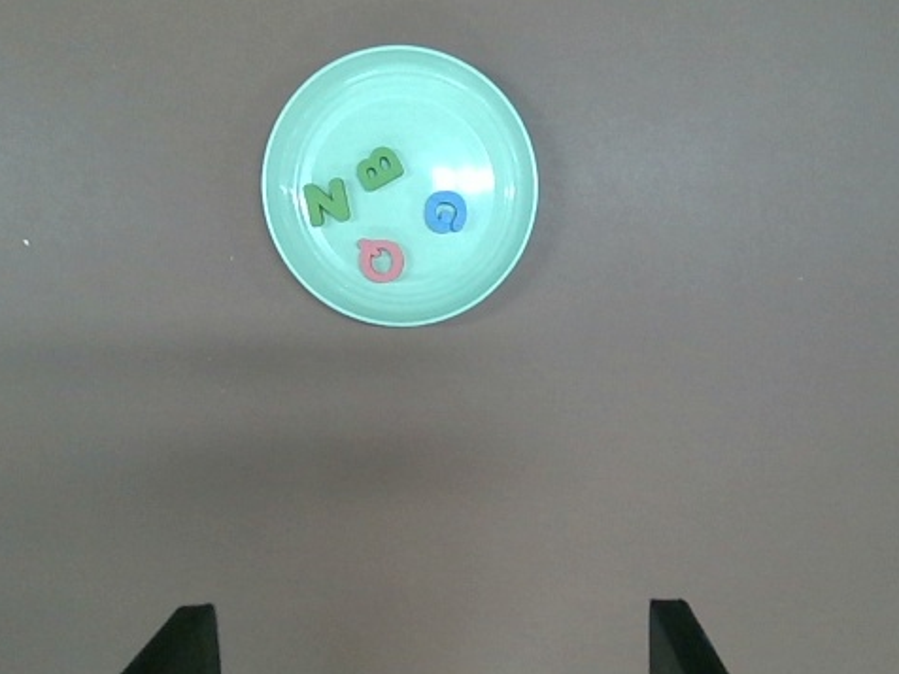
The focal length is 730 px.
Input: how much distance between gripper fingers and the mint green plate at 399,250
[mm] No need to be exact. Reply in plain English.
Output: Distance from the fingertips to the mint green plate at 399,250: 409 millimetres.
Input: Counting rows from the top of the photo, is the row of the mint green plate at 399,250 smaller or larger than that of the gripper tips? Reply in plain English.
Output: The row number is smaller for the mint green plate at 399,250.
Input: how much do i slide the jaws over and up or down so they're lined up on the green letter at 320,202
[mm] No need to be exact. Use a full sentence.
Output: To center the green letter at 320,202 on the tool axis, the gripper moves 106 millimetres left and 123 millimetres up.
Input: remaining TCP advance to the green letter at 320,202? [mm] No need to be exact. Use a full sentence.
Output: The gripper's remaining advance to be level with the green letter at 320,202 is 395 millimetres.
